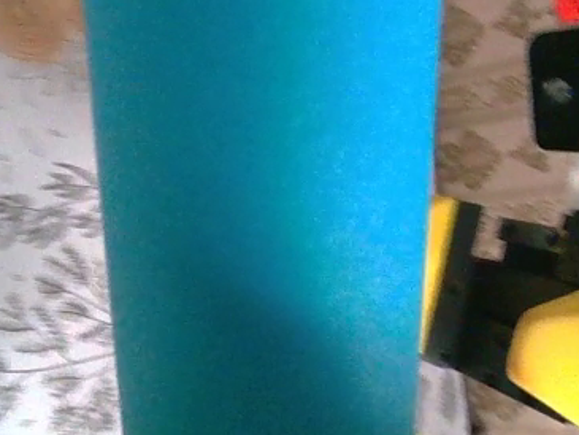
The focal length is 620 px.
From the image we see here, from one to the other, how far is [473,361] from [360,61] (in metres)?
0.210

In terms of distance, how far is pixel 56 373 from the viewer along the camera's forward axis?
0.264m

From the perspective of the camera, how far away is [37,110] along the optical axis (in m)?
0.269

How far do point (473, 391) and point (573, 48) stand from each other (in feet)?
2.078

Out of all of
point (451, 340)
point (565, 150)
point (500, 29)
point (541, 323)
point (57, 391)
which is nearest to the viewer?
point (541, 323)

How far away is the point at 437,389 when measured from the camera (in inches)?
25.29

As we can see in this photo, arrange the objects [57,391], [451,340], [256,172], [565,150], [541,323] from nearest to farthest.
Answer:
[256,172], [541,323], [565,150], [451,340], [57,391]

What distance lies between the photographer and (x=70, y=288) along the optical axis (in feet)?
0.902

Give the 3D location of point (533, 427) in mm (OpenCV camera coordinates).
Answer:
(287, 247, 728)

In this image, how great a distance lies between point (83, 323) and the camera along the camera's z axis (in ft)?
0.915

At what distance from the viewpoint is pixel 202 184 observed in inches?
1.70

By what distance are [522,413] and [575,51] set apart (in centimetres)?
63.1

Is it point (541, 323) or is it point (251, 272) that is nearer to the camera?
point (251, 272)

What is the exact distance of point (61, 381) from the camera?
0.870ft

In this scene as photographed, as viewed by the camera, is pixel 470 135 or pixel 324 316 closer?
pixel 324 316

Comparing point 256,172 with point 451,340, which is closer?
point 256,172

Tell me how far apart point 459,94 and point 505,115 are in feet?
0.187

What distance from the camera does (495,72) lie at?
2.258 ft

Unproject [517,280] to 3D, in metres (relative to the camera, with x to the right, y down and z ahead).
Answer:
(0.082, 0.023, 0.225)

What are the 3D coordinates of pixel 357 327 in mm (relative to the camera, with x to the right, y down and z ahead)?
(5, 8, 47)

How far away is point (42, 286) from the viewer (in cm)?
26.2

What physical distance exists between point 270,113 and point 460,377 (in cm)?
72.0

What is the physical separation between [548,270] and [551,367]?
0.108 m
